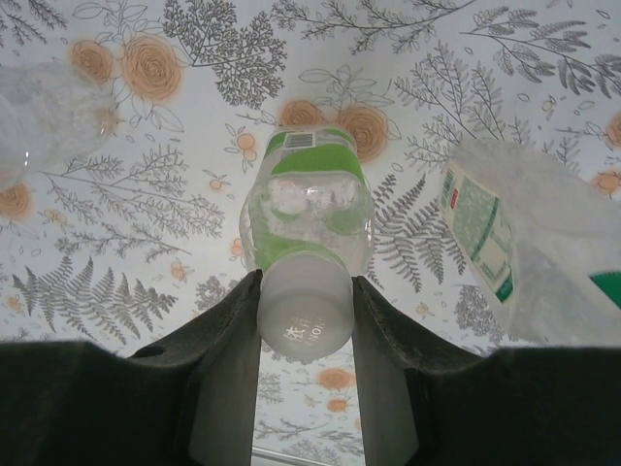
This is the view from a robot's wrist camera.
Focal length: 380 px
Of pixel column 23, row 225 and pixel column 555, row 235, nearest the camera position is pixel column 555, row 235.
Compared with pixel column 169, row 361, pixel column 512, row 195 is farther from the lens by 11.4 cm.
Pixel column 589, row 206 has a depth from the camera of 16.4 cm.
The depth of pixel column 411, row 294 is 32.0 cm.
